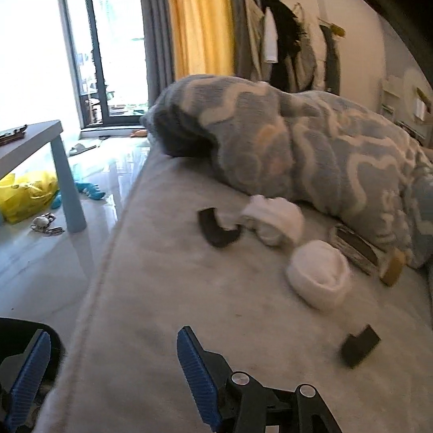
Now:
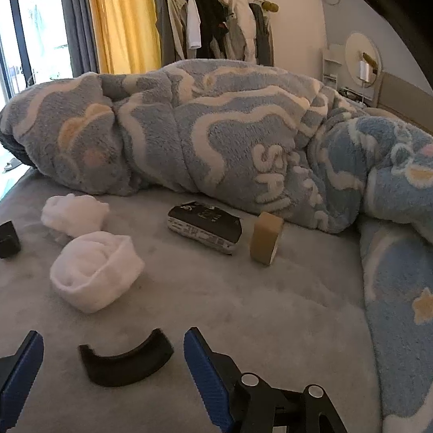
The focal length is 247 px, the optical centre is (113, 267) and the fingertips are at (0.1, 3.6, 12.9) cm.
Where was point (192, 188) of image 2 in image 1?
[335, 213]
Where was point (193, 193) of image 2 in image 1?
[332, 216]
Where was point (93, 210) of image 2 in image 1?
[298, 217]
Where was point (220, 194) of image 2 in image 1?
[353, 222]
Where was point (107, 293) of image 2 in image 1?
[341, 295]
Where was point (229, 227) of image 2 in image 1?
[370, 253]
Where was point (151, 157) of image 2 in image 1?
[317, 179]
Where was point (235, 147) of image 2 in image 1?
[372, 188]
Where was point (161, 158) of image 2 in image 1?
[326, 182]
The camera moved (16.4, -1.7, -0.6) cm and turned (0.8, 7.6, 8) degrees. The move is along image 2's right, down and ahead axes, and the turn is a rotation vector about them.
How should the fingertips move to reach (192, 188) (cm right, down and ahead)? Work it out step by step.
In image 1: (335, 213)
Lens distortion: too large to triangulate
Estimated depth ≈ 26.6 cm
Right of the camera ≈ 9.2 cm
Down from the camera ≈ -9.1 cm
From the fingertips = (right, down, depth) - fingertips = (9.2, -9.1, 26.6) - (0.1, 3.6, 12.9) = (9.1, -12.7, 13.7) cm
Between the fingers? no
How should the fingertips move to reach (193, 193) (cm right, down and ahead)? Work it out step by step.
In image 1: (332, 216)
Lens distortion: too large to triangulate
Estimated depth ≈ 28.5 cm
Right of the camera ≈ 9.9 cm
Down from the camera ≈ -9.1 cm
From the fingertips = (right, down, depth) - fingertips = (9.9, -9.1, 28.5) - (0.1, 3.6, 12.9) = (9.8, -12.7, 15.6) cm
Between the fingers? no
